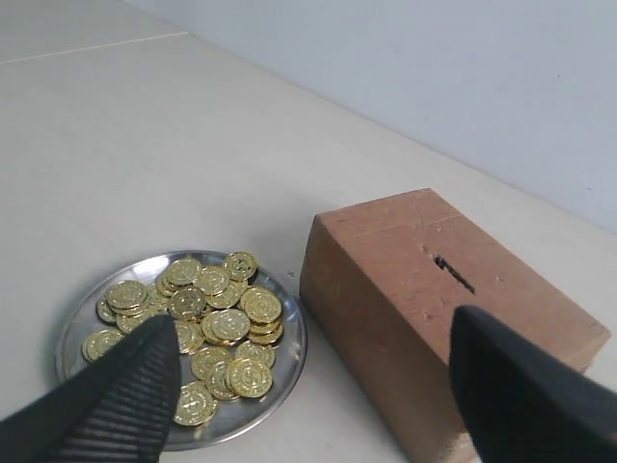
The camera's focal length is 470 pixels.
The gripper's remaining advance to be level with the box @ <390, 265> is 9 in.
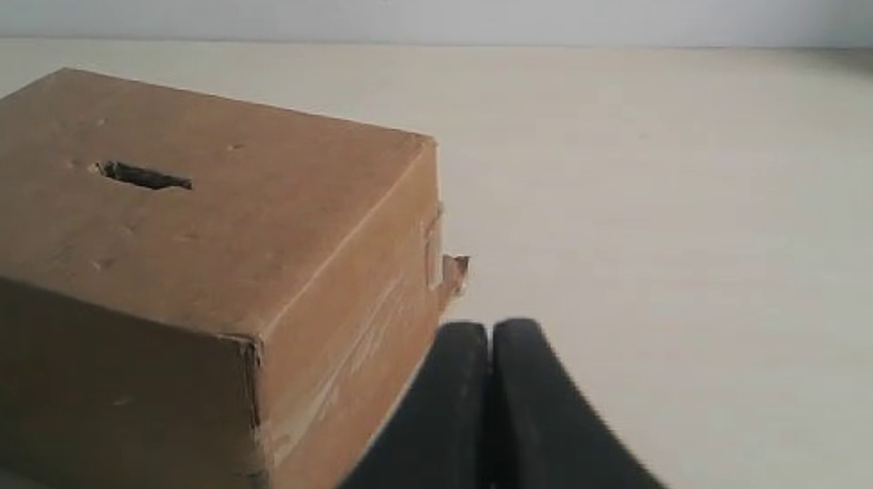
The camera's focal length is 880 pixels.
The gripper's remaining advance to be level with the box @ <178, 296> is 6 in.
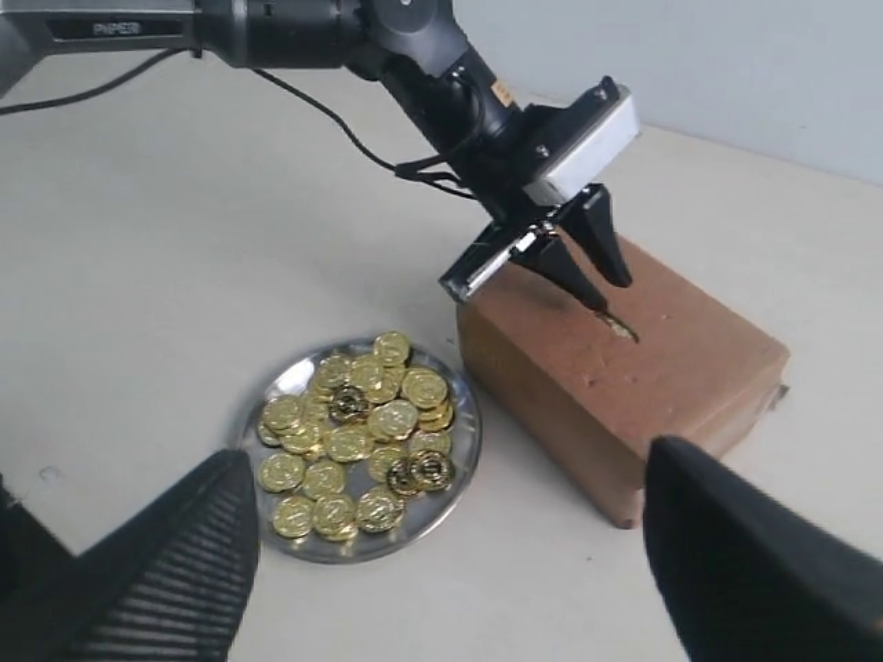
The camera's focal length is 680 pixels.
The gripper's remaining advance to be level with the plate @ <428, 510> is 13 in.
